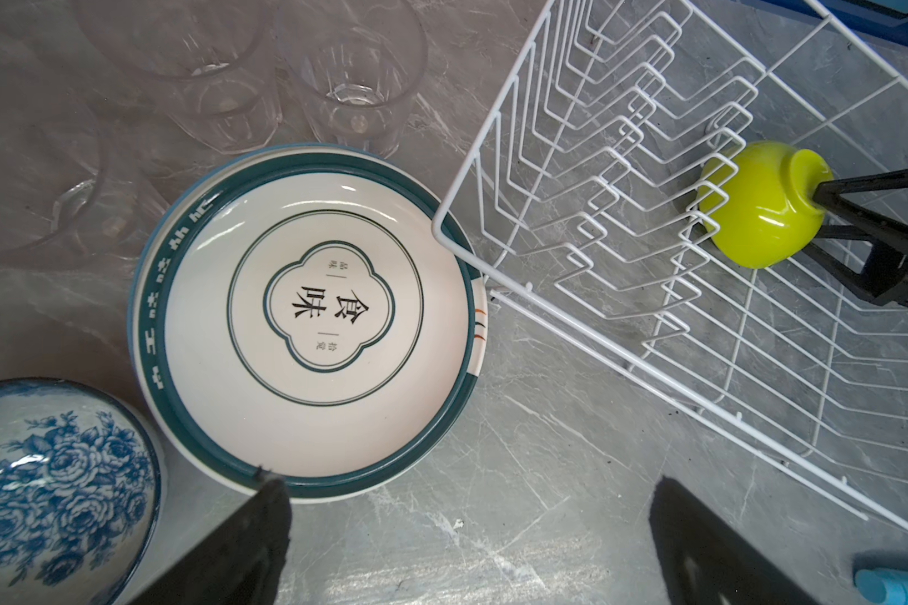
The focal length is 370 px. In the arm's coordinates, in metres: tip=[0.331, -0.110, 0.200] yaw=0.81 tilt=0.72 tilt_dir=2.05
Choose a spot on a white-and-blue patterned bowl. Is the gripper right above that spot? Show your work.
White-and-blue patterned bowl: pixel (55, 457)
Spot straight below the gripper: (405, 426)
Offset right in the image ≈ -0.190 m
Offset up in the image ≈ -0.012 m
Image right, in the arm's axes = (cos(yaw), sin(yaw)) = (cos(0.81), sin(0.81)) = (0.689, 0.724)
Image up, in the arm's axes = (-sin(yaw), cos(yaw)) = (-0.724, 0.689)
Move = offset right × image right + offset up × image up = -0.190 × (0.689, 0.724) + (-0.012) × (-0.724, 0.689) = (-0.122, -0.146) m
Goal = tip + move = (0.331, -0.110) + (-0.122, -0.146) = (0.209, -0.256) m
Length of the move = √((-0.122)² + (-0.146)²) = 0.190 m
Lined up (within 0.02 m)? 0.190 ≥ 0.02, so no
